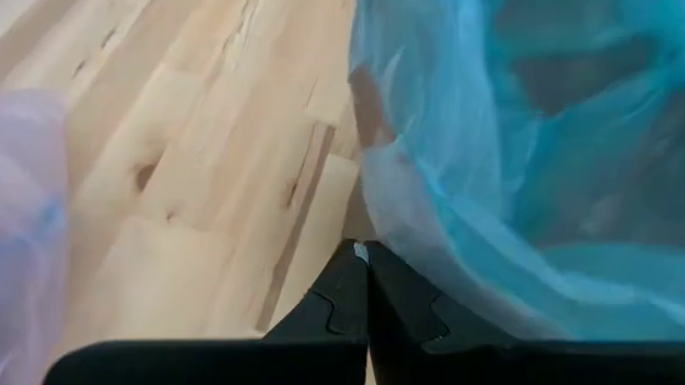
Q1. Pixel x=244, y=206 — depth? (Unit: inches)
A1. Its depth is about 13.1 inches.

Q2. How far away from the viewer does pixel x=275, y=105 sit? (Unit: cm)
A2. Approximately 38.1 centimetres.

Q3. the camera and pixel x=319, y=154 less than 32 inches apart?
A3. Yep

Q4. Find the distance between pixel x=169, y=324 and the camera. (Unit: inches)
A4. Around 11.1 inches.

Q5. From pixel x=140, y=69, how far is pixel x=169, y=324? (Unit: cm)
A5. It comes to 23.0 centimetres.

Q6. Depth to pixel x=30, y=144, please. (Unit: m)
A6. I'd estimate 0.274 metres.

